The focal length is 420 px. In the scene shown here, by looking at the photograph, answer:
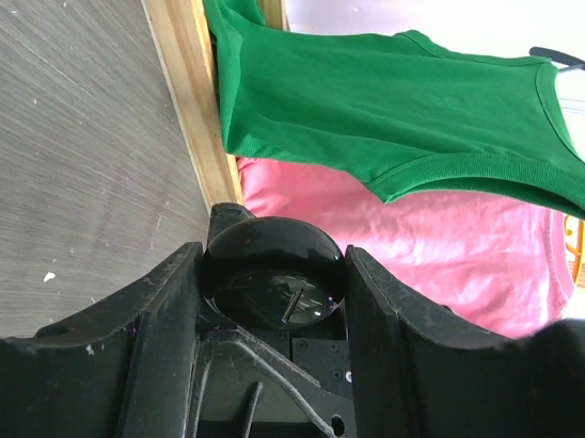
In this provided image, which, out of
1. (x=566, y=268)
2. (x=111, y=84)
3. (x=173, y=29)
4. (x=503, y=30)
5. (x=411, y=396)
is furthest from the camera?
(x=503, y=30)

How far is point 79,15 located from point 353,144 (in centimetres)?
24.8

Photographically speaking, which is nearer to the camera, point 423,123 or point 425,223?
point 423,123

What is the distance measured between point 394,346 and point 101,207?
328 mm

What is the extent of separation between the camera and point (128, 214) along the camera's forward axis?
394 millimetres

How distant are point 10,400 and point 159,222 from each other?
42.4cm

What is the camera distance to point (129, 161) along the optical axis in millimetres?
379

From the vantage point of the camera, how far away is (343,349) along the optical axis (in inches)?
8.82

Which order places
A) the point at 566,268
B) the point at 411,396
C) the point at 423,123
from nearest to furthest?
the point at 411,396
the point at 423,123
the point at 566,268

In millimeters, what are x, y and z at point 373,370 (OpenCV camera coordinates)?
(19, 36, 102)

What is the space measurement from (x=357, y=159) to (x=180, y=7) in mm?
203

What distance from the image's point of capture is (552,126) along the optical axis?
42.1 centimetres

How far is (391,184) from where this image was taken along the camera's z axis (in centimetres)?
38.8

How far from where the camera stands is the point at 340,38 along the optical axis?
0.564 m

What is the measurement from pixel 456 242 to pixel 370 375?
1.725ft

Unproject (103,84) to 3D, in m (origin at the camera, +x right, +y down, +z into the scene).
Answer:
(-0.152, -0.108, 0.324)

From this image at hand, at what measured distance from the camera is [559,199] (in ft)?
1.228

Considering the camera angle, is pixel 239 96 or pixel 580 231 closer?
pixel 239 96

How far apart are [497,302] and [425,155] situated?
0.294 meters

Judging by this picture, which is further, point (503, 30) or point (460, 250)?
point (503, 30)

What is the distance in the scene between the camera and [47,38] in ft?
0.869

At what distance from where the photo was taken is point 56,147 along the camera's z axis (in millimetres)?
292

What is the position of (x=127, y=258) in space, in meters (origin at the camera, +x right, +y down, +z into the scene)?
(-0.163, 0.039, 0.407)
